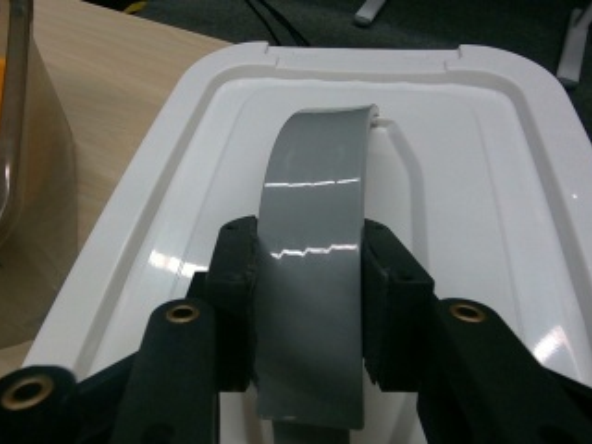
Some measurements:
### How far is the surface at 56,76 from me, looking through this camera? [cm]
38.5

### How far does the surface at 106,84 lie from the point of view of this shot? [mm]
384

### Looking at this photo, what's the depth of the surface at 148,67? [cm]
40.2

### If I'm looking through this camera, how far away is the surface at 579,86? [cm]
150.3

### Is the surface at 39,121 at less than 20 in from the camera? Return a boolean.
True

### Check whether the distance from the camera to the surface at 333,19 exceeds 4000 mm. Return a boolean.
False

